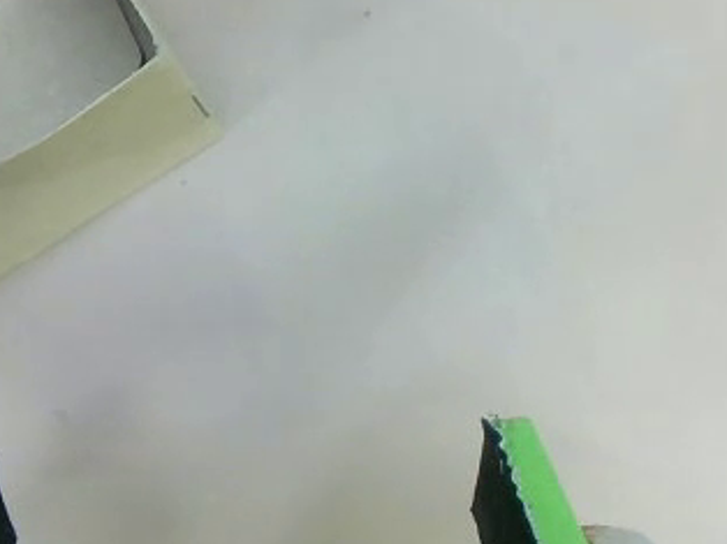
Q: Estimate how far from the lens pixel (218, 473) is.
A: 0.239 m
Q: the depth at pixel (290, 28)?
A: 0.244 m
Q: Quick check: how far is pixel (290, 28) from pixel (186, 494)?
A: 0.142 m
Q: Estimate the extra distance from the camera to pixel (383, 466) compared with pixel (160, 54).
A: 0.078 m
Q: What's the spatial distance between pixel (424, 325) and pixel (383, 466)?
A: 0.043 m
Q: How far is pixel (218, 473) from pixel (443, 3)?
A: 0.155 m
